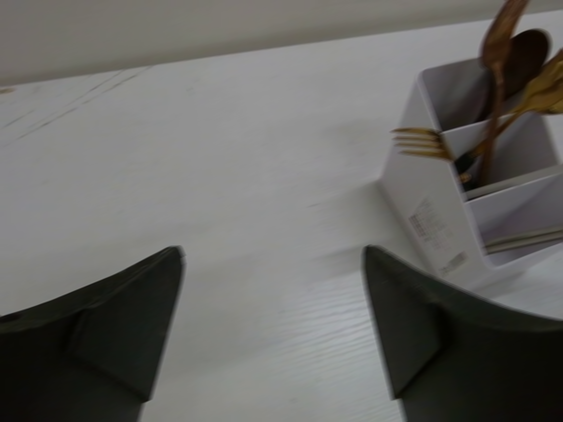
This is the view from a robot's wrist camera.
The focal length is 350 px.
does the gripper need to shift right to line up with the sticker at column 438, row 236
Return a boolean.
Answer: true
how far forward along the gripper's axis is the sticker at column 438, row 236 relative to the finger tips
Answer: approx. 8.8cm
